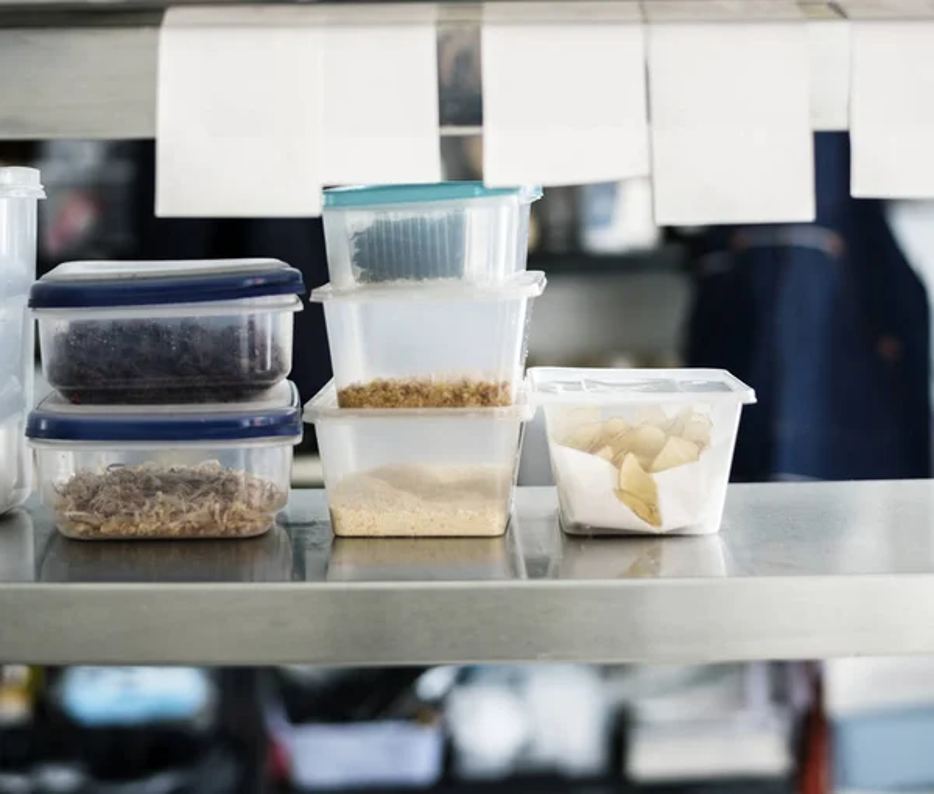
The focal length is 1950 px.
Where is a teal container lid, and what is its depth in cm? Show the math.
Location: (421, 193)
Endpoints: (324, 196), (540, 190)
Apparent size = sqrt((540 - 324)^2 + (196 - 190)^2) = 216 px
True size ≈ 11.9 cm
Depth = focal length * true size / apparent size = 1950 * 11.9 / 216 = 107.4 cm
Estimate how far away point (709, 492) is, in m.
1.087
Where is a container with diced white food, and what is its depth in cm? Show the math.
Location: (640, 446)
Endpoints: (548, 435), (732, 458)
Apparent size = sqrt((732 - 548)^2 + (458 - 435)^2) = 185 px
True size ≈ 10.4 cm
Depth = focal length * true size / apparent size = 1950 * 10.4 / 185 = 109.6 cm
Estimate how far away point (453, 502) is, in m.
1.098
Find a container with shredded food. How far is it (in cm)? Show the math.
Location: (167, 466)
Endpoints: (39, 472), (291, 460)
Apparent size = sqrt((291 - 39)^2 + (472 - 460)^2) = 252 px
True size ≈ 14.1 cm
Depth = focal length * true size / apparent size = 1950 * 14.1 / 252 = 109.1 cm
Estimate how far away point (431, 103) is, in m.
0.968
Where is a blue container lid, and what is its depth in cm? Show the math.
Location: (164, 284)
Endpoints: (33, 287), (301, 277)
Apparent size = sqrt((301 - 33)^2 + (287 - 277)^2) = 268 px
True size ≈ 14.8 cm
Depth = focal length * true size / apparent size = 1950 * 14.8 / 268 = 107.7 cm
